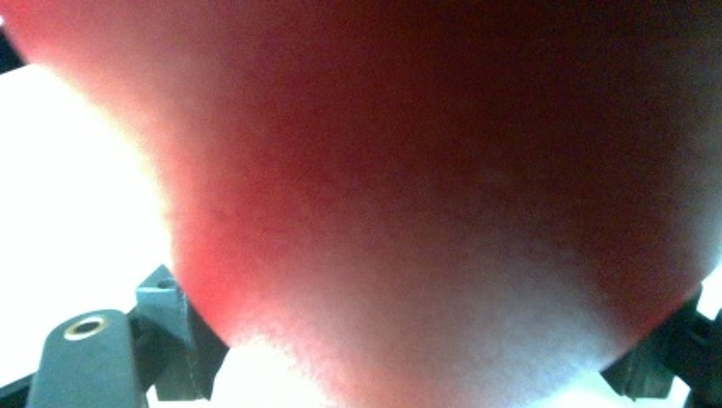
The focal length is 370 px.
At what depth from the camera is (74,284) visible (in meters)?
0.17

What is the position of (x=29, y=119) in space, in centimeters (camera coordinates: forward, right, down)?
(25.9, -23.3, -5.9)

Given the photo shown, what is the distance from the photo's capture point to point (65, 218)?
0.627 feet

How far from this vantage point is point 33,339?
0.15 metres

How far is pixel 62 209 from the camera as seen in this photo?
196 mm

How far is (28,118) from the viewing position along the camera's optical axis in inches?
10.27

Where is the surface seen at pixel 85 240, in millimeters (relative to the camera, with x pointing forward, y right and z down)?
(181, -135, 18)

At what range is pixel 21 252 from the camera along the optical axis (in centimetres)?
17.9

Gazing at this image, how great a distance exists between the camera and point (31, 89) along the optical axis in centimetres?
29.2

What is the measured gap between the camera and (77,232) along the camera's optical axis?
184 millimetres

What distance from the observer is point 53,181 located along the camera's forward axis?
21.2 cm

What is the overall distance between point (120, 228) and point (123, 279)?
32mm

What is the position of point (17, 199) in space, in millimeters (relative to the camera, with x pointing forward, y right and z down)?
(204, -190, -2)
